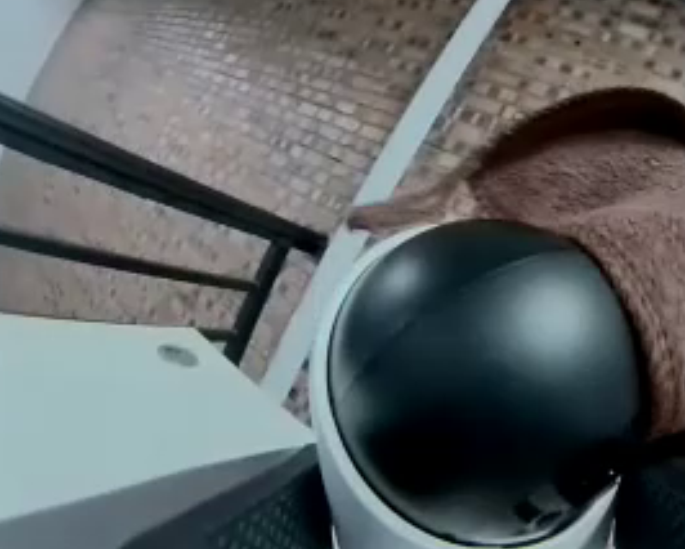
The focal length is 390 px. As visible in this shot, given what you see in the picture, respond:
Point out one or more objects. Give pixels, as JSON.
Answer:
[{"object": "glossy black dome", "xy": [477, 382]}]

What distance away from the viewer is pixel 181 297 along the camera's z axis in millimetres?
1820

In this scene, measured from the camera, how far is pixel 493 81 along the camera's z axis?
118.7 cm

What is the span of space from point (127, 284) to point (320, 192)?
1.26 meters

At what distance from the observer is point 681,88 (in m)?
0.83

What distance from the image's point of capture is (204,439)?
0.47m

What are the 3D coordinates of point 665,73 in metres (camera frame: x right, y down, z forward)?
(0.992, -0.668, 0.863)

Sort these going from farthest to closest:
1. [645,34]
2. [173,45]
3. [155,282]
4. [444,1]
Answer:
1. [173,45]
2. [155,282]
3. [444,1]
4. [645,34]

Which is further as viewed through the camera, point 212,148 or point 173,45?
point 173,45

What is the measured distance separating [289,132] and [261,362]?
927mm

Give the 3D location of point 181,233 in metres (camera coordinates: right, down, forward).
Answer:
(-0.766, -0.187, 1.897)

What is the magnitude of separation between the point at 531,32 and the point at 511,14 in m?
0.13

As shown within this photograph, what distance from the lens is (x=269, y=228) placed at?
3.934 ft

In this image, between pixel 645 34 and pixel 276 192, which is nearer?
pixel 645 34

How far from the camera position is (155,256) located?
197.7cm

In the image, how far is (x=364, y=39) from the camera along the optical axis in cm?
152.7

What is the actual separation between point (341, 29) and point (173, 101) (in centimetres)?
112.2

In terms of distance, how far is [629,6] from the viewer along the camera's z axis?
945 millimetres
